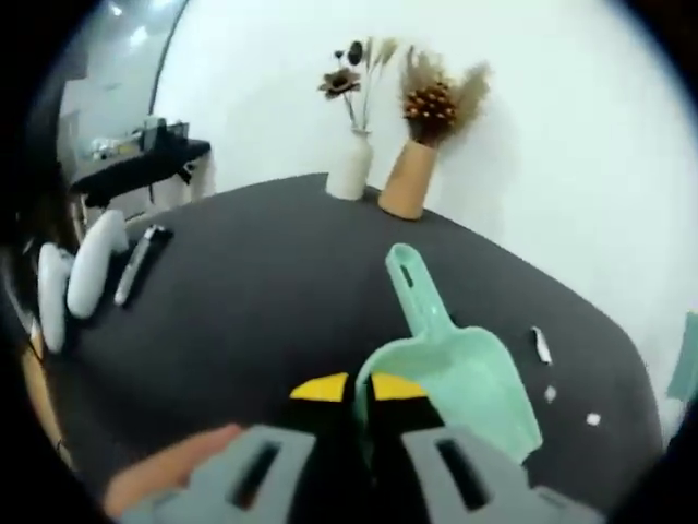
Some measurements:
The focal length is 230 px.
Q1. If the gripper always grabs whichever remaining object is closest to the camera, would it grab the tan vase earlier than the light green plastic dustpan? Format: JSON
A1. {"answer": "no"}

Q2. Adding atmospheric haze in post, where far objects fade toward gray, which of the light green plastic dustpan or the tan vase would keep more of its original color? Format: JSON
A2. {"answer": "the light green plastic dustpan"}

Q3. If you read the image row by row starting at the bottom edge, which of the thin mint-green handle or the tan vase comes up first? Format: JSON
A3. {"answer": "the thin mint-green handle"}

